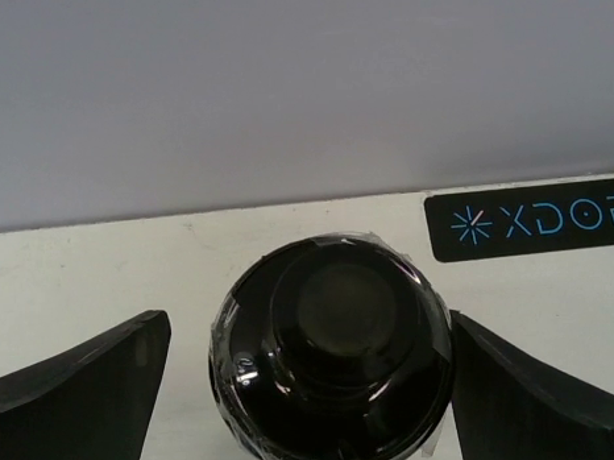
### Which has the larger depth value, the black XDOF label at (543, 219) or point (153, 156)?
black XDOF label at (543, 219)

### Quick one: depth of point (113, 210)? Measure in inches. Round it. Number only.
10

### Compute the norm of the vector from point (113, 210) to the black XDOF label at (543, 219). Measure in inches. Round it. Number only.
8

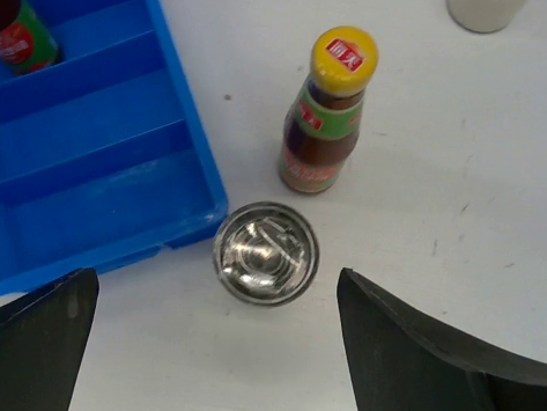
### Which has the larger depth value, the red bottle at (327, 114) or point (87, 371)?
point (87, 371)

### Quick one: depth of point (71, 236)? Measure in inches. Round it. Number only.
15

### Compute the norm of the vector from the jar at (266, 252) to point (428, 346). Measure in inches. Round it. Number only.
7

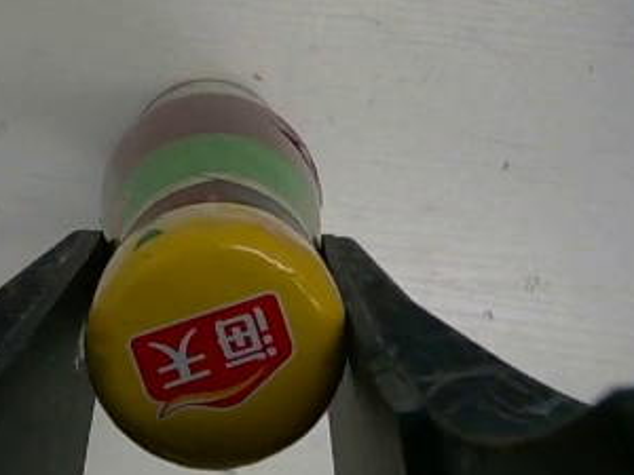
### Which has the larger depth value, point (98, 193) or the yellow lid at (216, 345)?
point (98, 193)

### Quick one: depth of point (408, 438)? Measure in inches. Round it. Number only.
3

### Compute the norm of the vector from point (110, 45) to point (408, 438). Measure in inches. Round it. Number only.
9

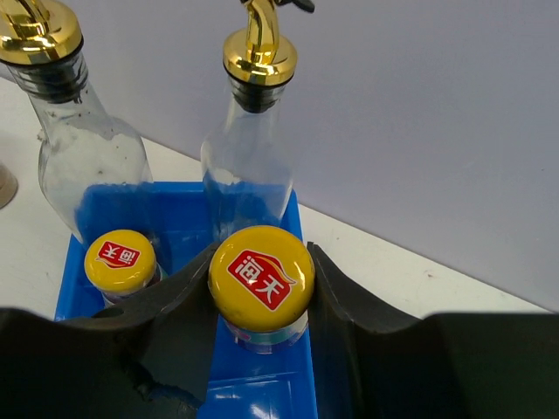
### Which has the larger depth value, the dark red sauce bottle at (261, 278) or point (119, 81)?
point (119, 81)

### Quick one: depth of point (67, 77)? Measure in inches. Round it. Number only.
6

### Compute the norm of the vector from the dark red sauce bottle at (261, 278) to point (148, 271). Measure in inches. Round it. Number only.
4

